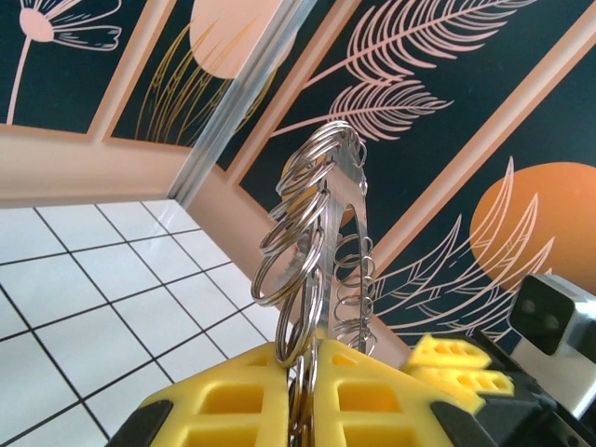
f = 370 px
**I'm wondering how far point (475, 318) is from point (274, 98).
Options: 59.3 inches | 22.2 inches | 36.3 inches | 96.7 inches**
22.2 inches

**Point (59, 395) is less than 8 inches from camera, true?
Options: No | Yes**
No

**How far back from the lens is point (475, 318)?
Options: 51.6 inches | 25.0 inches | 12.1 inches**
25.0 inches

